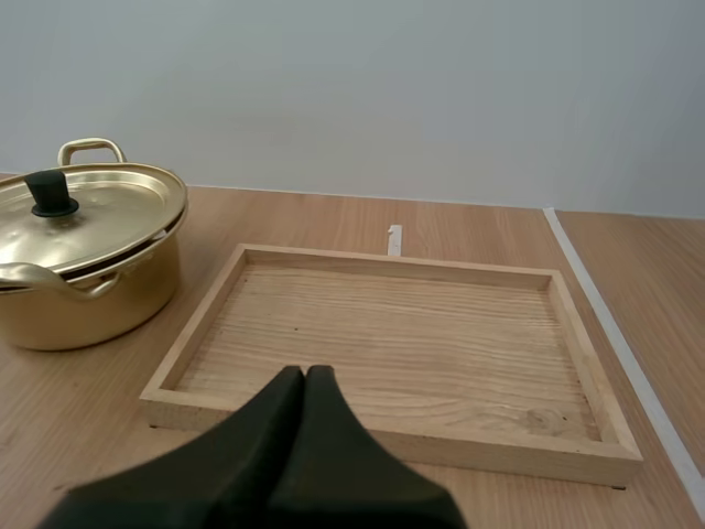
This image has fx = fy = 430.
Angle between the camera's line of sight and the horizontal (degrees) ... 35 degrees
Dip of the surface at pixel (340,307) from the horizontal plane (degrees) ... 0 degrees
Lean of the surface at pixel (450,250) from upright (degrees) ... 90 degrees
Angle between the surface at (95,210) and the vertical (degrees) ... 84 degrees
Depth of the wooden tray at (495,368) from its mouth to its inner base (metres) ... 0.016 meters
